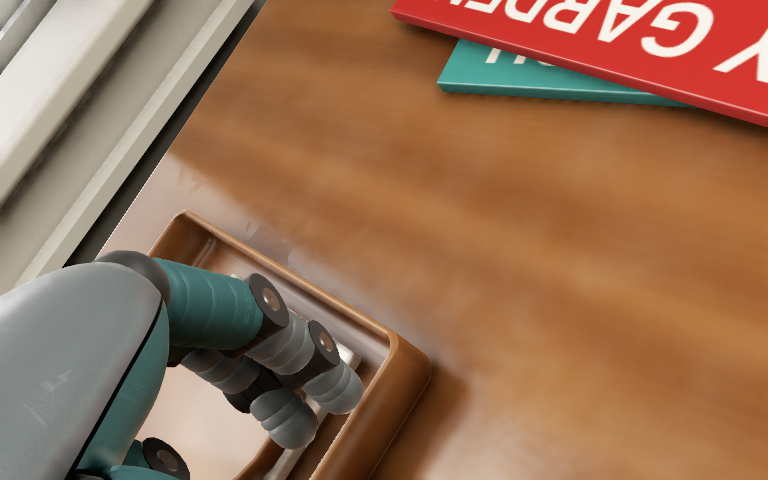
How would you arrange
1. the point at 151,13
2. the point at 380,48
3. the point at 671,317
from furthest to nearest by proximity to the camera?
1. the point at 151,13
2. the point at 380,48
3. the point at 671,317

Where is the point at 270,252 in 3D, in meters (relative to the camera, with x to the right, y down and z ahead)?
(-0.059, 0.007, 0.384)

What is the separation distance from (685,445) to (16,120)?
50.4 centimetres

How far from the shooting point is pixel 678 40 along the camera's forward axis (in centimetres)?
28.6

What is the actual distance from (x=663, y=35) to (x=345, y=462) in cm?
20.6

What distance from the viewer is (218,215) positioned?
426mm

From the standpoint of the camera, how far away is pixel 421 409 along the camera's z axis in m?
0.288

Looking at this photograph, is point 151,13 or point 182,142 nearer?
point 182,142

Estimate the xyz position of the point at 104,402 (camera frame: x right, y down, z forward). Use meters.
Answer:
(-0.039, 0.022, 0.102)

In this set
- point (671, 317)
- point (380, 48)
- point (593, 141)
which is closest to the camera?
point (671, 317)

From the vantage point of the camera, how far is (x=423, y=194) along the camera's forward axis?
34.4 centimetres

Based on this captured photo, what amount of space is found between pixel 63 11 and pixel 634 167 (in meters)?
0.503

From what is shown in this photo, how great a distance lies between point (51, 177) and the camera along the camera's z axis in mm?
588

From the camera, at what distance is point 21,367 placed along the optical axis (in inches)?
3.81

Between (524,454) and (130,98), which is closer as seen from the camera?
(524,454)

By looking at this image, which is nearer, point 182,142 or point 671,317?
point 671,317

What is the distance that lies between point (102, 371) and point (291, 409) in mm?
106

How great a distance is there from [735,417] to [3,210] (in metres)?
0.536

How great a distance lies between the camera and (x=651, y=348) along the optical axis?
250 millimetres

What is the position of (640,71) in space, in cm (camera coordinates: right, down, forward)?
(10.0, -6.6, 28.8)

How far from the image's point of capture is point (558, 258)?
0.942 ft

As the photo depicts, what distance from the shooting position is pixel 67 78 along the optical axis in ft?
1.790

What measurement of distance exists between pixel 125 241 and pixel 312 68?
0.161 meters
